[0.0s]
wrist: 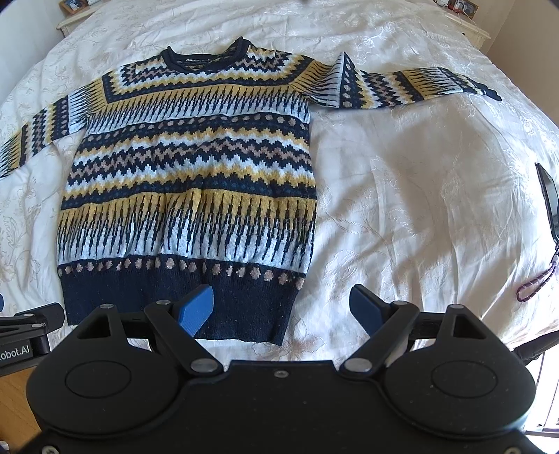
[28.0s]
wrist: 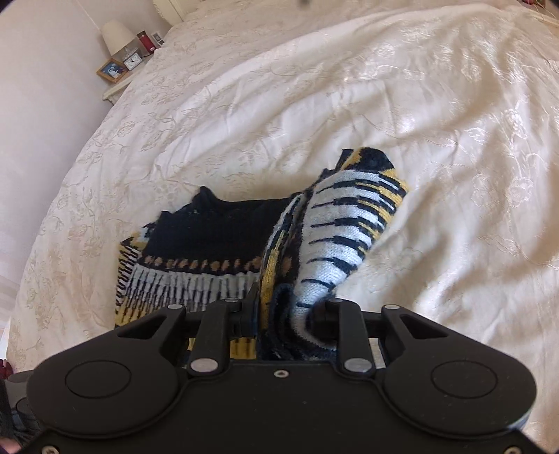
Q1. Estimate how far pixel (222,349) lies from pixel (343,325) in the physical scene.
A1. Around 3.8 cm

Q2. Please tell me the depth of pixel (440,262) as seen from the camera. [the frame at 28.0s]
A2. Around 20.6 cm

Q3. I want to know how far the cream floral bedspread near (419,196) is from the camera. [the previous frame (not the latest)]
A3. Around 30.4 cm

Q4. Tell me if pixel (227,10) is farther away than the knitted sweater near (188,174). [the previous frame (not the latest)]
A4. Yes

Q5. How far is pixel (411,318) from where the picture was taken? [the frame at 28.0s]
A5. Around 7.9 cm

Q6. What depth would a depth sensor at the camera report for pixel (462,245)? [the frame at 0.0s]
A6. Around 25.6 cm

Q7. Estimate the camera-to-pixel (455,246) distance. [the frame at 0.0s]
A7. Around 26.0 cm

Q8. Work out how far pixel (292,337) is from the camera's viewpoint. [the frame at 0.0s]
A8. Around 27.3 cm

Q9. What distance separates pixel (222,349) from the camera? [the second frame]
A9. Around 6.4 cm

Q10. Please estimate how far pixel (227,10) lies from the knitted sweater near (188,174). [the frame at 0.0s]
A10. Around 58.0 cm

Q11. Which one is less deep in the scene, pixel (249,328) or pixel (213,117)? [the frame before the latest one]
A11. Pixel (249,328)

